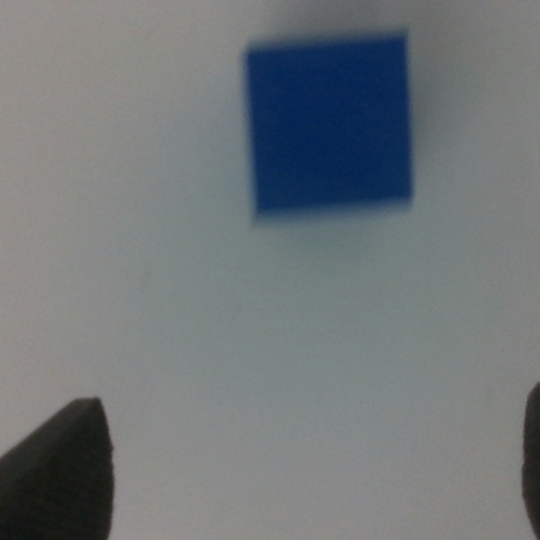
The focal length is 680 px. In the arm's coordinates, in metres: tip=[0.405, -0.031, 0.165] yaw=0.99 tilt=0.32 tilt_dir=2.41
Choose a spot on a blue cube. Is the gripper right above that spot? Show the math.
Blue cube: pixel (326, 123)
Where the gripper would land: (300, 322)
Gap right in the picture ≈ 0.008 m
Gap up in the picture ≈ 0.066 m
Picture right, in the arm's axes = (cos(yaw), sin(yaw)) = (cos(0.99), sin(0.99)) = (0.549, 0.836)
Picture up, in the arm's axes = (-sin(yaw), cos(yaw)) = (-0.836, 0.549)
Move = gap right * picture right + gap up * picture up = 0.008 * (0.549, 0.836) + 0.066 * (-0.836, 0.549) = (-0.051, 0.043) m
New position = tip + move = (0.405, -0.031) + (-0.051, 0.043) = (0.354, 0.012) m
Length of the move = sqrt((-0.051)^2 + 0.043^2) = 0.067 m
Lined up (within 0.02 m)? 0.067 >= 0.02, so no
